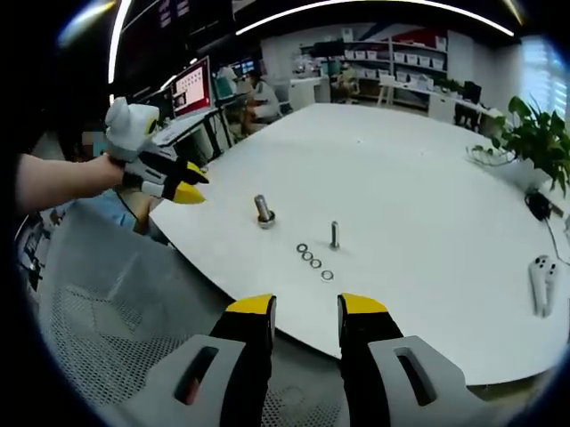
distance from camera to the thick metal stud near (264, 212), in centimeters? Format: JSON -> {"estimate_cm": 34.5}
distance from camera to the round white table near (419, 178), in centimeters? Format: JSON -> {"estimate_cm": 41.2}
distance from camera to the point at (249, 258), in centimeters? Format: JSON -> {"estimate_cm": 31.8}
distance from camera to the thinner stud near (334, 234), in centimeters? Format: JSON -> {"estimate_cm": 28.4}
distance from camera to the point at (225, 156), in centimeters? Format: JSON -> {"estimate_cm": 67.5}
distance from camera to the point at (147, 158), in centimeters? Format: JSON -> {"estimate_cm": 20.6}
